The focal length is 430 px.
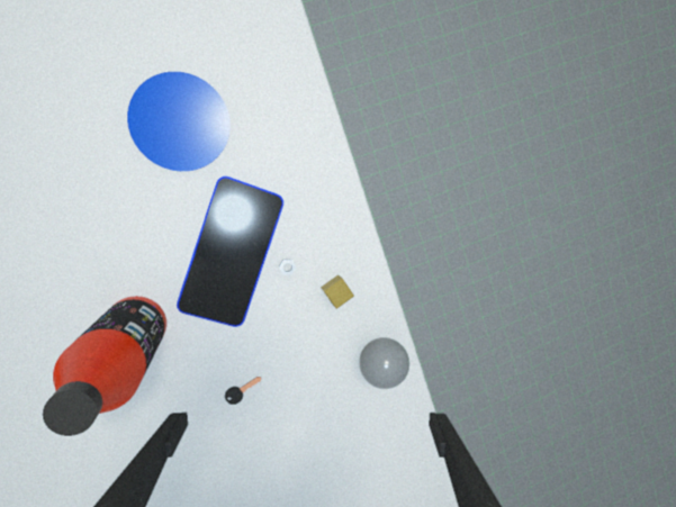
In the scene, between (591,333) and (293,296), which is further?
(591,333)

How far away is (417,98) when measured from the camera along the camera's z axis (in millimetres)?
1205

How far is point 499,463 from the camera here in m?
1.44

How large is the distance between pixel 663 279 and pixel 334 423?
1.49 metres

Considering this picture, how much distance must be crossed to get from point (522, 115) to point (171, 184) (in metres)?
1.16

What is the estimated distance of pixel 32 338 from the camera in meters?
0.43

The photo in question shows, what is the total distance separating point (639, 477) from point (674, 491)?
193 mm

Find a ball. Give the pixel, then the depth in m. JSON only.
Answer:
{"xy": [384, 363], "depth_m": 0.460}

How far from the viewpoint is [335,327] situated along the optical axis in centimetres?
49.9

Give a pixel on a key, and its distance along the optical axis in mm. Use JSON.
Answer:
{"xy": [239, 392], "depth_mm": 480}

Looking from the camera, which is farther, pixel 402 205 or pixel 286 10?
pixel 402 205

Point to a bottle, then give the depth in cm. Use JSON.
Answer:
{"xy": [105, 364], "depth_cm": 30.2}

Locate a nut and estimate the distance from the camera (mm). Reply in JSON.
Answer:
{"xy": [287, 261], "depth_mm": 466}

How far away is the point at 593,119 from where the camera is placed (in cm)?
134.3

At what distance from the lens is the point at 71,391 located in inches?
10.49

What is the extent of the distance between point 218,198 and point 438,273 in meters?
0.96

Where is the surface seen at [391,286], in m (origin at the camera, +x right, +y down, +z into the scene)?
(0.063, 0.038, 0.507)

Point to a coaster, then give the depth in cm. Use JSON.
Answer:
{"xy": [178, 121], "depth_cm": 42.7}

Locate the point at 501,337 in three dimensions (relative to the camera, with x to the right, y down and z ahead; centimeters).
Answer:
(51.7, 26.7, 137.4)

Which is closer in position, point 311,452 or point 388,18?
point 311,452

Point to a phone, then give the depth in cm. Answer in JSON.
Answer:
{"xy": [230, 252], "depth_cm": 45.2}

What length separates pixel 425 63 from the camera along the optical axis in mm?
1196

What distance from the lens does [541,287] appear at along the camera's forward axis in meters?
1.38
